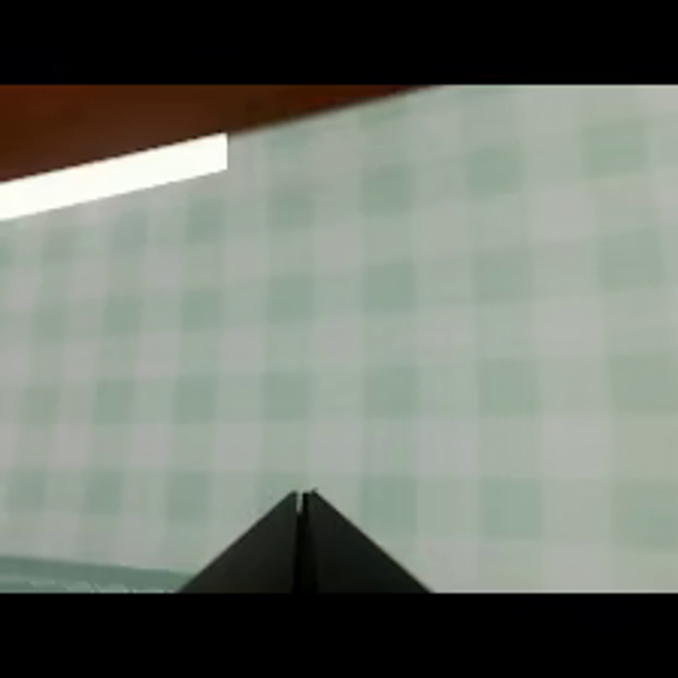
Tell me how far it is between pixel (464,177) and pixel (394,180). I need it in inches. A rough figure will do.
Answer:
2
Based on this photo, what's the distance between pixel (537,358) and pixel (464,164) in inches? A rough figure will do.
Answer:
6
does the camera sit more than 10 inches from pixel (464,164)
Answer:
yes
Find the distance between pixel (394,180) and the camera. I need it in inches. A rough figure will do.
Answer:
21
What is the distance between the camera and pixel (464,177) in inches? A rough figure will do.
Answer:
20
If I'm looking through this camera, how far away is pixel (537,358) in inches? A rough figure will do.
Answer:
18
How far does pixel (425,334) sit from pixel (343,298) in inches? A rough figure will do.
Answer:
3
